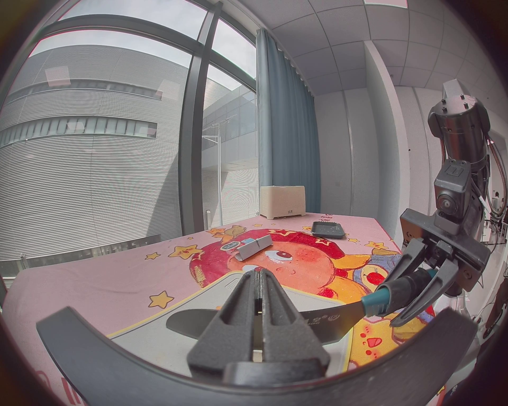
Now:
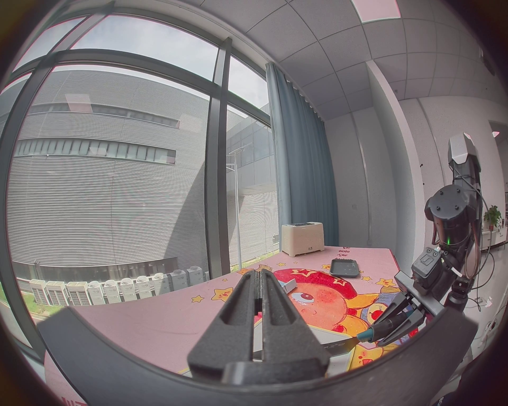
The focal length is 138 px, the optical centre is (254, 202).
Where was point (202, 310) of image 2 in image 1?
[153, 267]
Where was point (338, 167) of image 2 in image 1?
[325, 144]
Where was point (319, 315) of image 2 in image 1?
[299, 276]
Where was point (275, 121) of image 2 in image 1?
[261, 87]
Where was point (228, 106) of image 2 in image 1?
[211, 67]
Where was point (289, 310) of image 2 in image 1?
on the gripper
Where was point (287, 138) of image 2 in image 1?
[272, 103]
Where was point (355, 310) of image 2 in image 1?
[345, 271]
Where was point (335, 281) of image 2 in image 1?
[317, 241]
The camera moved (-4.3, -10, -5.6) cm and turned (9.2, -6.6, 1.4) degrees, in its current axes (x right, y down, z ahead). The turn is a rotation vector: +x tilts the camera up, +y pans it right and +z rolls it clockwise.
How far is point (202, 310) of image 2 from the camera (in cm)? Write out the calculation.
Match in image 1: (153, 267)
Lens distortion: too large to triangulate
Estimated depth ≈ 27.8 cm
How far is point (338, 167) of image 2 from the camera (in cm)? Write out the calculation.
Match in image 1: (325, 144)
Lens distortion: too large to triangulate
Estimated depth ≈ 260.0 cm
